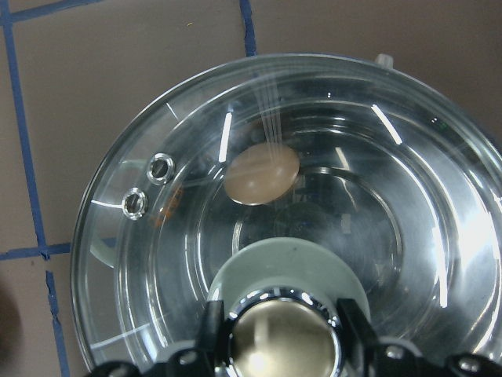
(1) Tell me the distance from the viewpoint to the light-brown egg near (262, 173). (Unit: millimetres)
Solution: 271
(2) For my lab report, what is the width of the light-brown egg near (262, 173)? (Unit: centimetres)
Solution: 6
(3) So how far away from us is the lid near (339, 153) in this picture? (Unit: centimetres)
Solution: 26
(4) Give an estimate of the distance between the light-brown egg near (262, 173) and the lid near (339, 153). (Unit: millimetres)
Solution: 57
